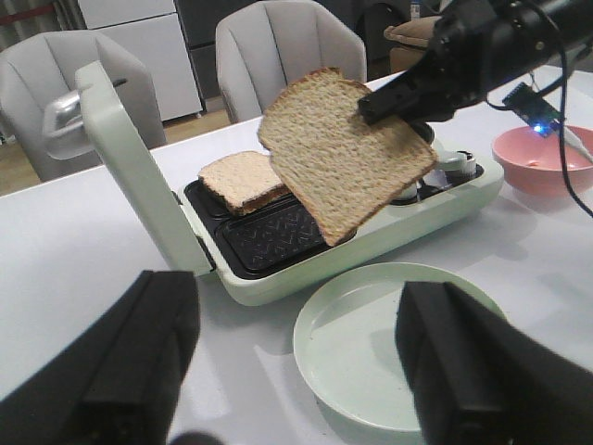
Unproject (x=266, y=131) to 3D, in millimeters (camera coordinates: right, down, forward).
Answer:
(-27, -61, 393)

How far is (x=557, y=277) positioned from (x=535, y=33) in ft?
0.80

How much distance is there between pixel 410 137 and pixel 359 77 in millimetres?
1126

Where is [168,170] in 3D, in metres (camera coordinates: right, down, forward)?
(-0.229, -0.056, 0.808)

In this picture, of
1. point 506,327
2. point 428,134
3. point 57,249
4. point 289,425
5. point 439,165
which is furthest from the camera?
point 57,249

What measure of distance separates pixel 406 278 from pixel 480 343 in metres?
0.39

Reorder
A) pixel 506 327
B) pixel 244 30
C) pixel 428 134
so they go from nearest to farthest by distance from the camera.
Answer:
pixel 506 327
pixel 428 134
pixel 244 30

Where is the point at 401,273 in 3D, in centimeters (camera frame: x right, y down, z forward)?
(10.6, 7.3, 46.3)

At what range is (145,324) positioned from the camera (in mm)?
88

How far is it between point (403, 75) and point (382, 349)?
0.760 feet

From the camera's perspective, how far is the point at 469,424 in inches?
2.93

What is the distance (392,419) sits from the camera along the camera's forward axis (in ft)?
1.13

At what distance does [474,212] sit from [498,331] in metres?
0.52

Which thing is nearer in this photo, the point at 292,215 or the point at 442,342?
the point at 442,342

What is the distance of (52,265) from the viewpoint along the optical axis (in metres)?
0.61

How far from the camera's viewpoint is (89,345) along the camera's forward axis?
8.1 cm

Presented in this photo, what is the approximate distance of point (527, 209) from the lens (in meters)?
0.55

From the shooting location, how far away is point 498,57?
342mm

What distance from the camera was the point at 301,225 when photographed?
1.619 feet

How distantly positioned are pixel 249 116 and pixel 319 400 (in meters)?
1.10

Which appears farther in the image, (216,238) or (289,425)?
(216,238)

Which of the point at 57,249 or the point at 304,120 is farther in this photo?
the point at 57,249

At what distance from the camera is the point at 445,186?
51.0cm
